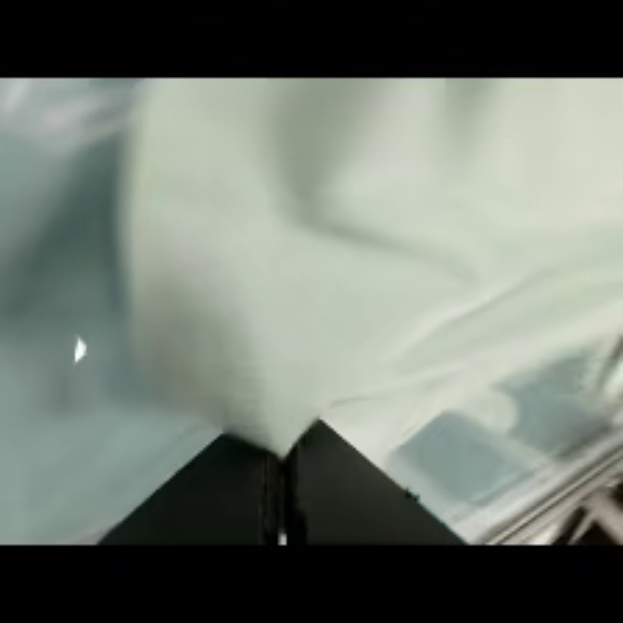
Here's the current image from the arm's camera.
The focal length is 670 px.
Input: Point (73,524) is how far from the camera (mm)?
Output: 202 mm
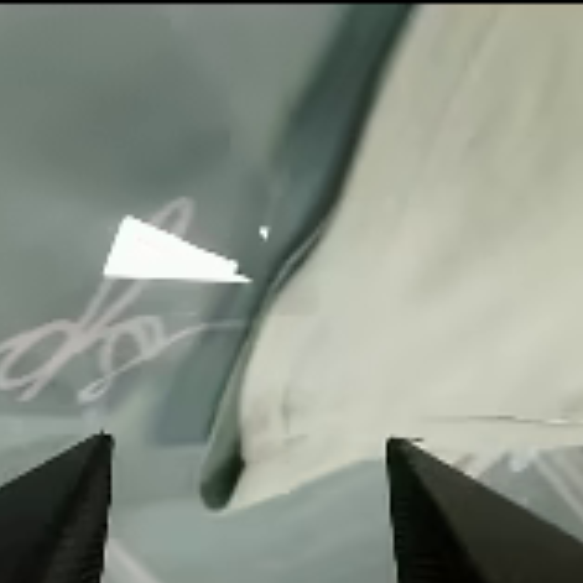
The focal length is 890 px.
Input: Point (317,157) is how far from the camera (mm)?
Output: 170 mm
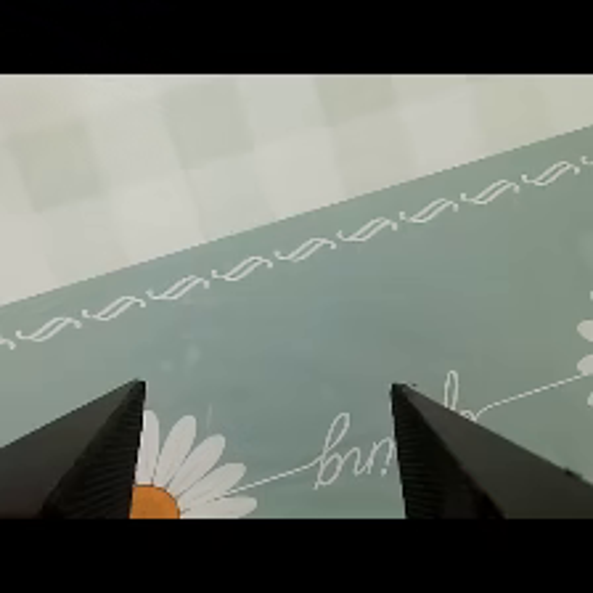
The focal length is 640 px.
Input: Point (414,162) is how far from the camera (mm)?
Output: 343 mm
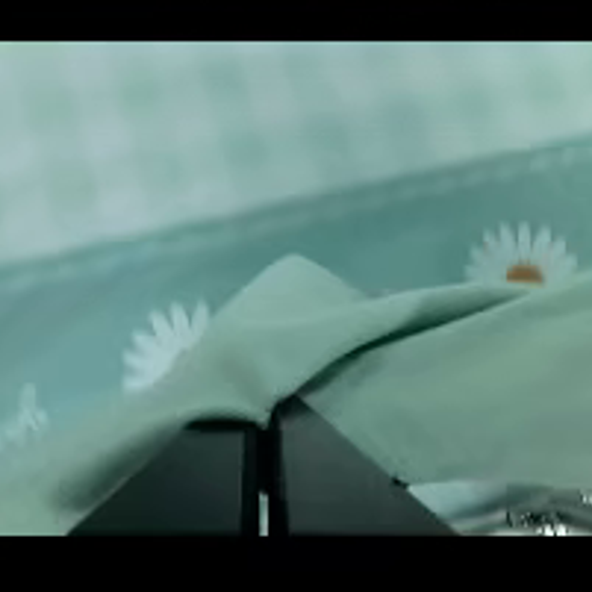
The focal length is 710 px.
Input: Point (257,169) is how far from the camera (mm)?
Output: 629 mm
